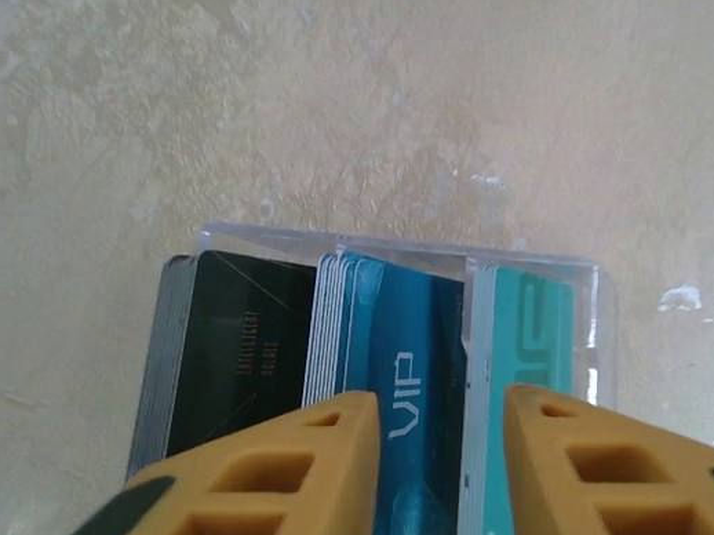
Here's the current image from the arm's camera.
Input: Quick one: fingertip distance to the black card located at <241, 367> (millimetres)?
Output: Approx. 54 mm
